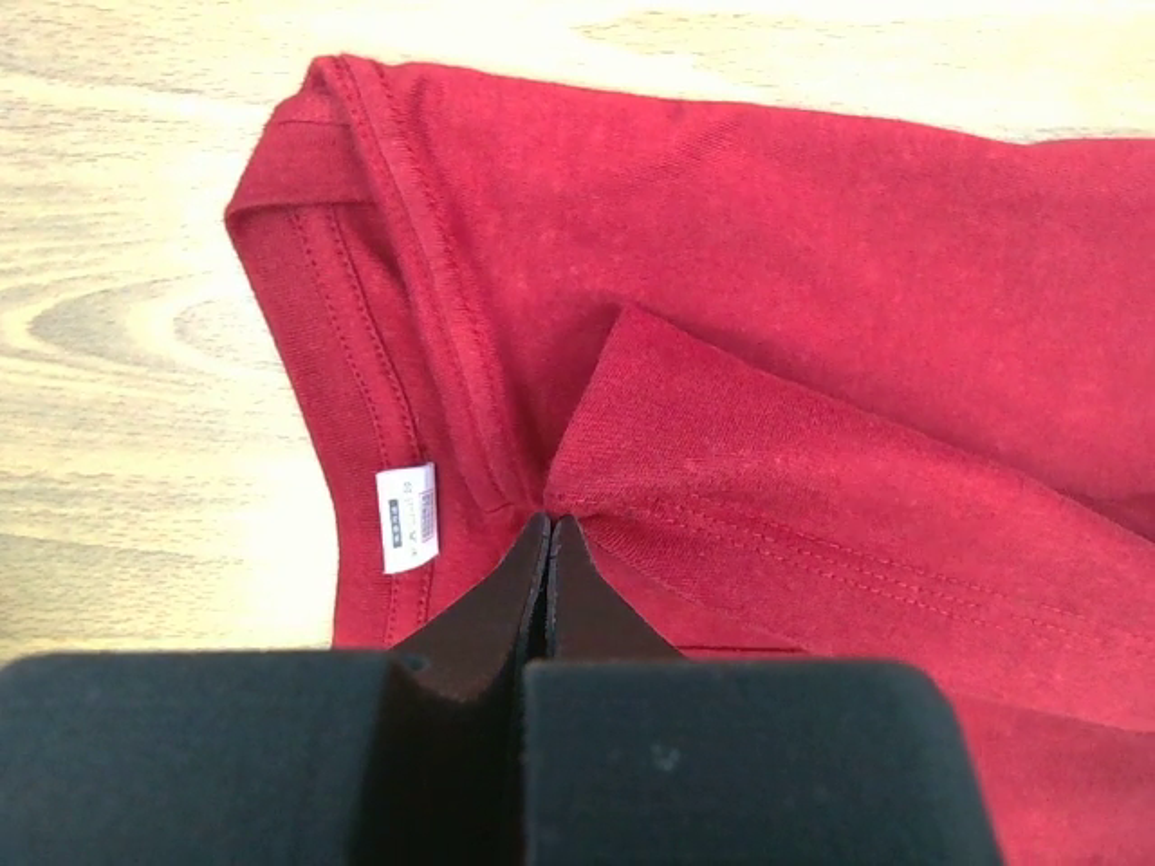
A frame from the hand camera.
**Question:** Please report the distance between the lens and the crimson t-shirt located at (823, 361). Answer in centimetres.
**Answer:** About 19 centimetres.

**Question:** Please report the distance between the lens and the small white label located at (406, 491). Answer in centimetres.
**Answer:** About 18 centimetres.

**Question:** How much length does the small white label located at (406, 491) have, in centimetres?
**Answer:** About 3 centimetres.

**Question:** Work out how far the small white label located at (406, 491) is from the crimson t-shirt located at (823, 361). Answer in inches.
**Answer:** About 5 inches.

